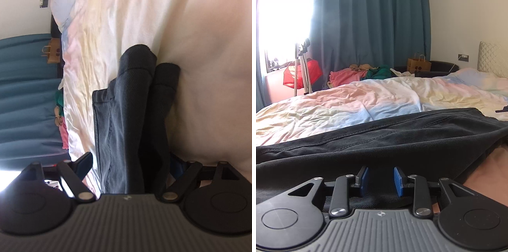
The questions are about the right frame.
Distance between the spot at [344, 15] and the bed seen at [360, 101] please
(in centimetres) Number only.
158.4

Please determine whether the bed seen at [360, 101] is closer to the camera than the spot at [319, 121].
no

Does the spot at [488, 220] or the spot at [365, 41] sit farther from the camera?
spot at [365, 41]

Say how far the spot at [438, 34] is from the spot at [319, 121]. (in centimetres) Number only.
216.4

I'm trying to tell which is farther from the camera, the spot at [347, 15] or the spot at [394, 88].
spot at [347, 15]

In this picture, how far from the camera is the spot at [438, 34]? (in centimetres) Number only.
174.5

